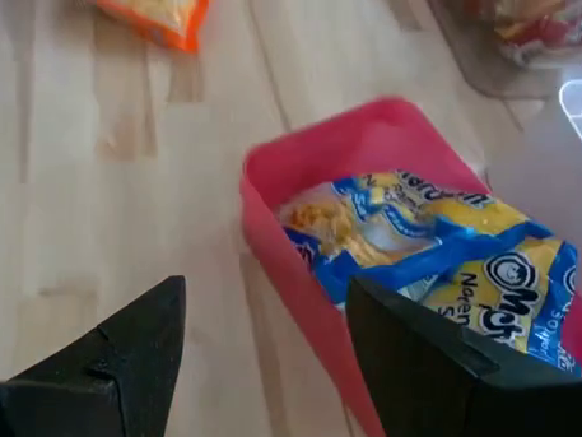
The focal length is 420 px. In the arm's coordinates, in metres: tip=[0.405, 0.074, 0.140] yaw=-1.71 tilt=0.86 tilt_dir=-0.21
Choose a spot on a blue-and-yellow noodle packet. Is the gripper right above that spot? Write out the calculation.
Blue-and-yellow noodle packet: pixel (445, 243)
Where the gripper would land: (236, 383)
Gap right in the image ≈ 0.089 m
Gap up in the image ≈ 0.049 m
Image right, in the arm's axes = (cos(yaw), sin(yaw)) = (cos(-1.71), sin(-1.71)) = (-0.139, -0.990)
Image up, in the arm's axes = (-sin(yaw), cos(yaw)) = (0.990, -0.139)
Move = gap right × image right + gap up × image up = 0.089 × (-0.139, -0.990) + 0.049 × (0.990, -0.139) = (0.036, -0.095) m
New position = tip + move = (0.405, 0.074) + (0.036, -0.095) = (0.441, -0.021) m
Distance to move = √(0.036² + (-0.095)²) = 0.102 m
Lined up (within 0.02 m)? 0.102 ≥ 0.02, so no
